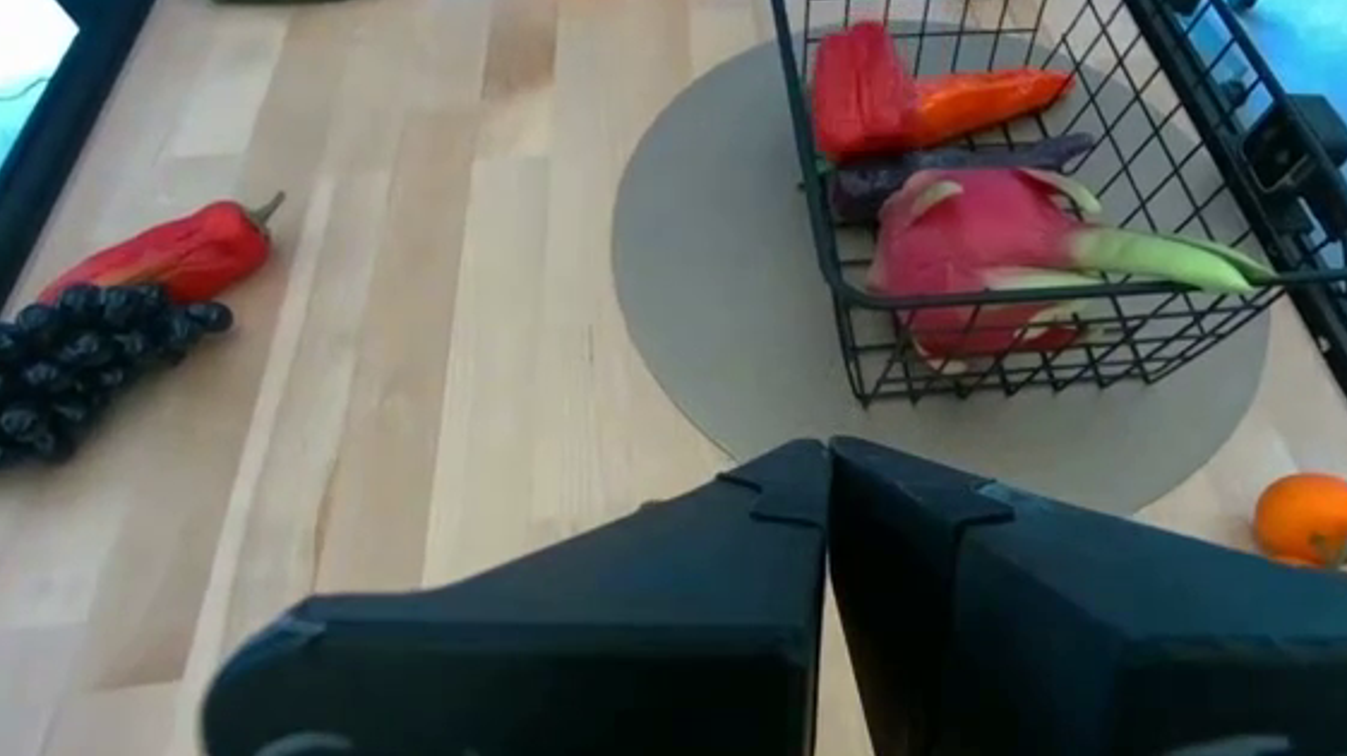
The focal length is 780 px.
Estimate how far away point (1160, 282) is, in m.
0.29
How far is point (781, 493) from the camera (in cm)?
7.4
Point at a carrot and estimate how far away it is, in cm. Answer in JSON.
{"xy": [971, 102], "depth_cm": 47.0}
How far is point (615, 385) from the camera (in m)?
0.40
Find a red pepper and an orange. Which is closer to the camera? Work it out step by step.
Red pepper: pixel (198, 253), depth ≈ 40.1 cm
Orange: pixel (1316, 514), depth ≈ 33.2 cm
Compare the depths: 33.2 < 40.1
Closer: orange
